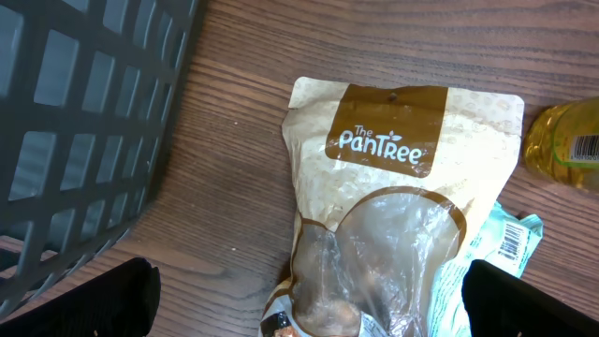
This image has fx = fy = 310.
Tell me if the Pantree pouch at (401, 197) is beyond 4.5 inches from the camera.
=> Yes
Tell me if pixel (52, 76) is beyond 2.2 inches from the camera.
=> Yes
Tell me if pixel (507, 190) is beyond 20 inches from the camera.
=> No
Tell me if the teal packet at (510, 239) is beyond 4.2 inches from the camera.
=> Yes
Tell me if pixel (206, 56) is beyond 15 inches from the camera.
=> No
